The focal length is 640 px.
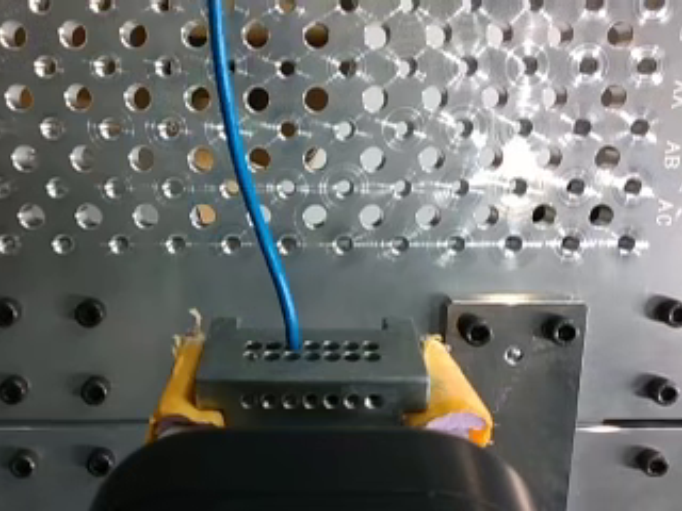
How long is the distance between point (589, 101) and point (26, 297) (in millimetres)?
209

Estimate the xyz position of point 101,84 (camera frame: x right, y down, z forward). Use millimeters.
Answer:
(-81, -58, 214)

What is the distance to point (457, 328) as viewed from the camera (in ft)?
0.78

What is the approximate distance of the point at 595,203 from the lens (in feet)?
0.77

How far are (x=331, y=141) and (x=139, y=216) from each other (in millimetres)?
73

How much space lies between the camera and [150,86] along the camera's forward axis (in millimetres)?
215

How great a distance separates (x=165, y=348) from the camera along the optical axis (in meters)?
0.23

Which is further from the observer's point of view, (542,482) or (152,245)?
(542,482)

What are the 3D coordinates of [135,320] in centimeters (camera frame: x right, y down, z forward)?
(-7.6, 2.4, 23.2)

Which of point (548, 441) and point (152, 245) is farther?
point (548, 441)

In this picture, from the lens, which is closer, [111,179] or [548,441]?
[111,179]

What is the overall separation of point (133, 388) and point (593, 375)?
0.17 m

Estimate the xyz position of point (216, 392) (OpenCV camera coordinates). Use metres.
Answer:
(-0.021, 0.023, 0.108)

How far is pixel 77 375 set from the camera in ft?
0.77

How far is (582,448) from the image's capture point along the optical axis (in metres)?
0.25

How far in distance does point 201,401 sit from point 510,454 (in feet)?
0.57

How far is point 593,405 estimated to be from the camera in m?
0.25

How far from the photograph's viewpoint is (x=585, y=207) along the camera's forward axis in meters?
0.23

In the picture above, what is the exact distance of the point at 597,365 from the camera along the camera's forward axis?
0.25 m

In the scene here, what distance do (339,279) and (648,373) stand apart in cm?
12.2
